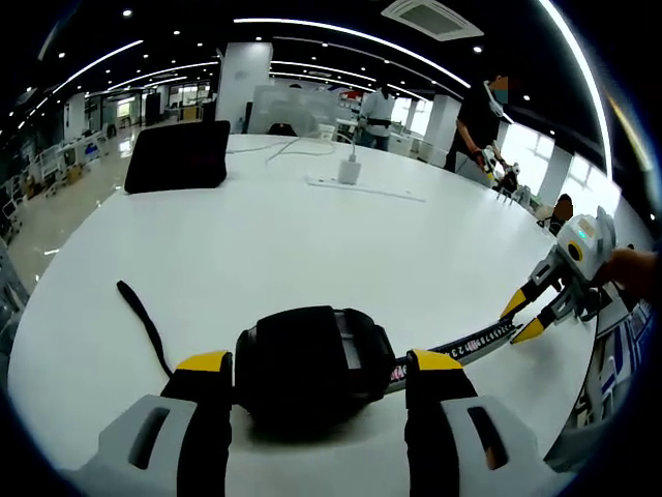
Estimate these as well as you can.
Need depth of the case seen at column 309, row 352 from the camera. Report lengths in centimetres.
8.1
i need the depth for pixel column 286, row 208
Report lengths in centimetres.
34.6
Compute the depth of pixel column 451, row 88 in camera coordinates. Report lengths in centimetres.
376.8
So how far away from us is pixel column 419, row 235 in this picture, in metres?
0.361
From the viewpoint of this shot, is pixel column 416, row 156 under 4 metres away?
nope
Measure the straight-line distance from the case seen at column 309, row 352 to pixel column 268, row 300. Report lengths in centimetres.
12.9
